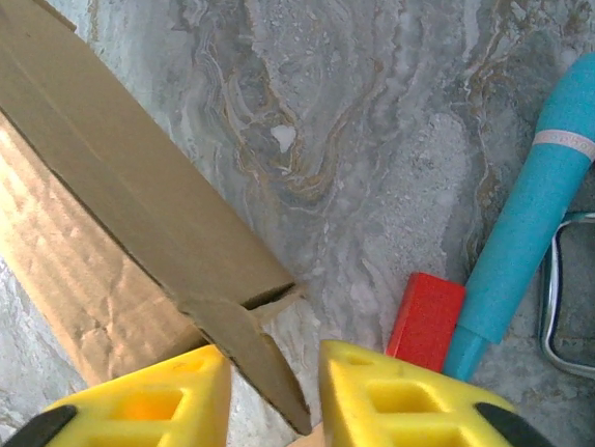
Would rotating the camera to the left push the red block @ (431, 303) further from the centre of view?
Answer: yes
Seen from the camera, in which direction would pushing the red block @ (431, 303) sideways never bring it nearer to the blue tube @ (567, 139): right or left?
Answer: left
